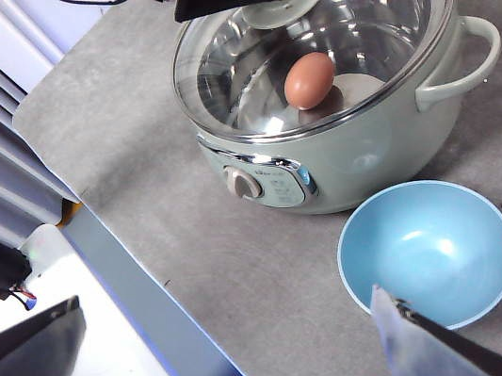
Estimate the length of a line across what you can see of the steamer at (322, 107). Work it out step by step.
Actual span ≈ 23.2 cm
Endpoints: (184, 107), (460, 107)
Span in the image = 460 − 184 = 276 px
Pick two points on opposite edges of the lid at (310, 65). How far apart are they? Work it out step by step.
Actual span ≈ 21.5 cm
Endpoints: (174, 80), (427, 53)
Span in the image = √((427 − 174)² + (80 − 53)²) = 254 px
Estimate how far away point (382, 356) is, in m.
0.343
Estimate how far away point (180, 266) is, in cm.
46.9
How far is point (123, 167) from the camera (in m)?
0.586
